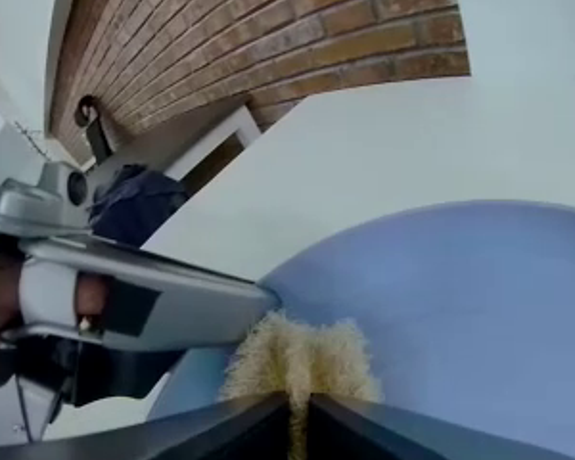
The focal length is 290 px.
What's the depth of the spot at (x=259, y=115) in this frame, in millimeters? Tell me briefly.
The spot at (x=259, y=115) is at a depth of 857 mm.
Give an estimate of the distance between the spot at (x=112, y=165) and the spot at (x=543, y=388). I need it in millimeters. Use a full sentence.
The real-world distance between the spot at (x=112, y=165) and the spot at (x=543, y=388) is approximately 1399 mm.
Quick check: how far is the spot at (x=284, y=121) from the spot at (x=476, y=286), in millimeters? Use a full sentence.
Taking depth into account, the spot at (x=284, y=121) and the spot at (x=476, y=286) are 364 mm apart.
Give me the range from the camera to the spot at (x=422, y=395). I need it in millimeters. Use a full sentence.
The distance between the lens and the spot at (x=422, y=395) is 100 mm.
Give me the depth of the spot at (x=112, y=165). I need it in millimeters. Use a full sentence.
The z-distance from the camera to the spot at (x=112, y=165) is 1137 mm.
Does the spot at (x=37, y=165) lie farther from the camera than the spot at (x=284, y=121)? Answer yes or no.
No
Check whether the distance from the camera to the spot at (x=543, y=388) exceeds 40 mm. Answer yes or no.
Yes
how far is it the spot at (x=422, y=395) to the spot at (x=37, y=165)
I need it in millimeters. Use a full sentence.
The direct distance between the spot at (x=422, y=395) and the spot at (x=37, y=165) works out to 194 mm.
